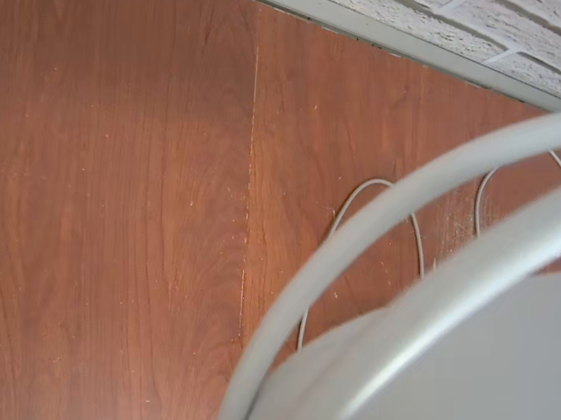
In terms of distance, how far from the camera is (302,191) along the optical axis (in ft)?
1.280

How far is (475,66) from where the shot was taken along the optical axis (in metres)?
0.564

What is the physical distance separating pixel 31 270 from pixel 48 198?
47mm

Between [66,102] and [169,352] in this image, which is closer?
[66,102]

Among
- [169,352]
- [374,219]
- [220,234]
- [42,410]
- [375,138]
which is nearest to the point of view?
[374,219]

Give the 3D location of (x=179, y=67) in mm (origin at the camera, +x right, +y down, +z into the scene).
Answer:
(-82, -103, 328)

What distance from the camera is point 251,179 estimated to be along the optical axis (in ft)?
1.182

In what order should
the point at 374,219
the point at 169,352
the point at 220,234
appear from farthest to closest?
the point at 220,234 → the point at 169,352 → the point at 374,219

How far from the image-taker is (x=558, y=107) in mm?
672

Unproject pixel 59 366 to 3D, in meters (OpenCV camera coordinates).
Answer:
(-0.155, 0.102, 0.265)

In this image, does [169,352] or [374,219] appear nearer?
[374,219]

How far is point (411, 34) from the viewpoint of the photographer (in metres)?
0.503

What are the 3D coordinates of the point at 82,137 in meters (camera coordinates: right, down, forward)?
(-0.142, -0.047, 0.283)

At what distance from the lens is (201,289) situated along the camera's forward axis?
32.8cm

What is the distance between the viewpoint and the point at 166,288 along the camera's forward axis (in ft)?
1.023

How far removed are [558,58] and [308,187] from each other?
0.390 metres

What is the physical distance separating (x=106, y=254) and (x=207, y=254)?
0.263 ft

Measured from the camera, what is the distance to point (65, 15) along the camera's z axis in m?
0.282

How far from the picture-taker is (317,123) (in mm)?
402

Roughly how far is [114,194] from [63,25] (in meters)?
0.113

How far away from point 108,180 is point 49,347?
0.384ft

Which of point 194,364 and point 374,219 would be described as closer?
point 374,219

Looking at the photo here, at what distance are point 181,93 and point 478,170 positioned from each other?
282mm
